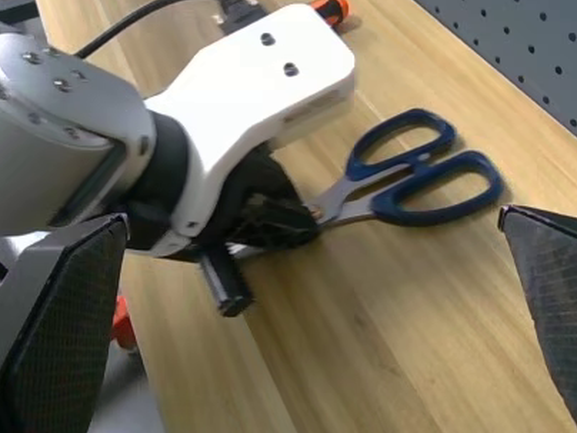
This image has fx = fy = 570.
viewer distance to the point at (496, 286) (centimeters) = 29.9
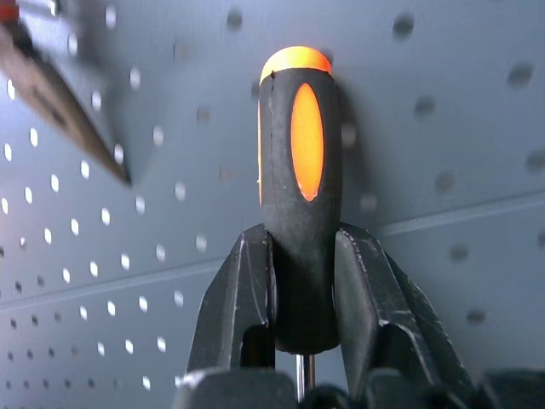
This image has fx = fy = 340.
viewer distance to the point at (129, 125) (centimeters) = 13.9
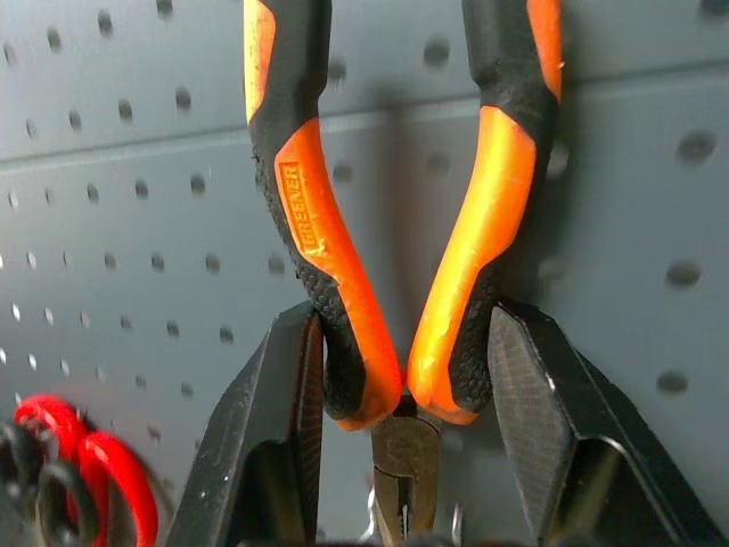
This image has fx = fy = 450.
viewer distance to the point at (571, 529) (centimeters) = 6.7
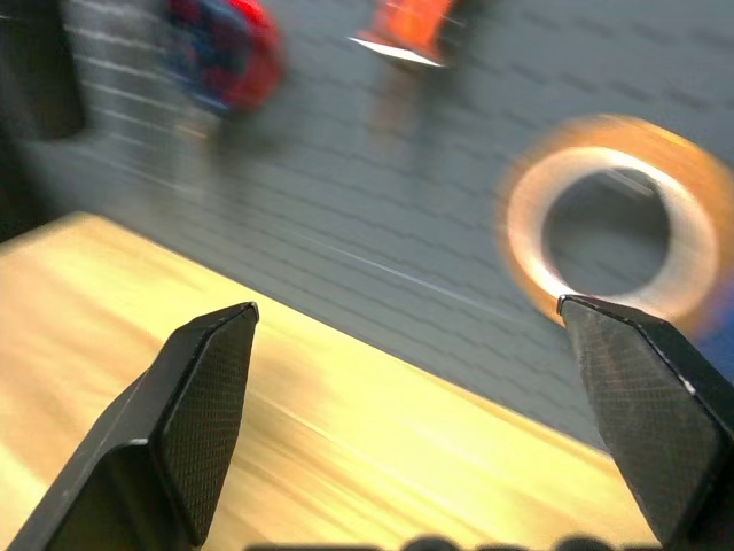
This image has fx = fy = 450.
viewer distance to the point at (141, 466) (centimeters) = 6.2
